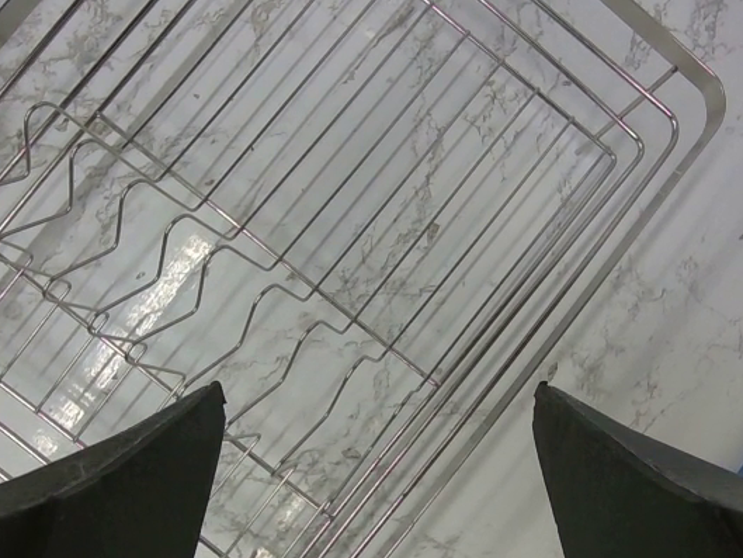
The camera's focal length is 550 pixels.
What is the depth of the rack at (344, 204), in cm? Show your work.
Physical span ≈ 40.7 cm
Edges: (25, 49), (505, 407)
Span in pixels = √((505 − 25)² + (407 − 49)²) = 599 px
Distance from the camera = focal length × physical span / span in pixels = 550 × 40.7 / 599 = 37.4 cm
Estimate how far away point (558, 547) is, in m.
0.385
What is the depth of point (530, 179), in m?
0.385
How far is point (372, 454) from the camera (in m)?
0.378
